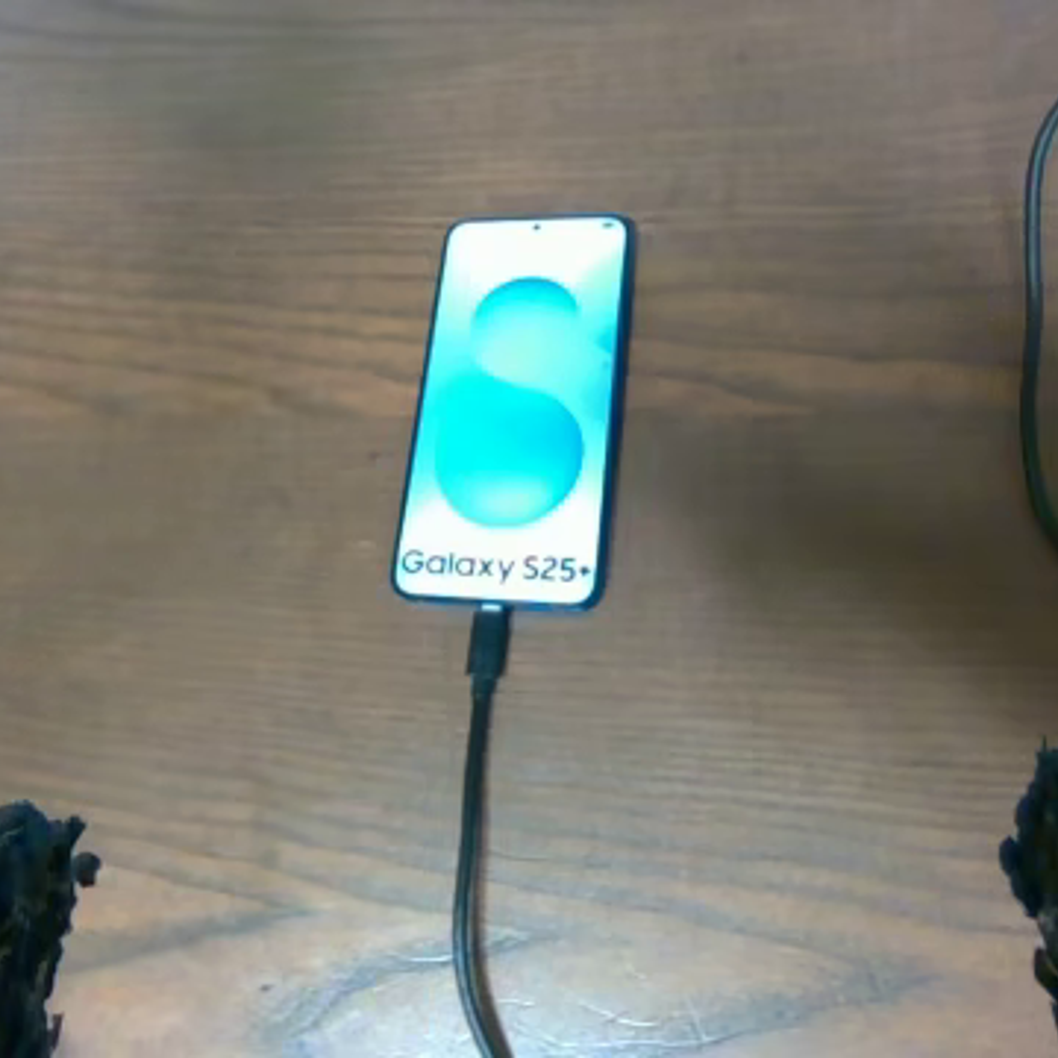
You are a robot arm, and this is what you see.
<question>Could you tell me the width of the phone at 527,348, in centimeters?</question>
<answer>7.5 centimeters.</answer>
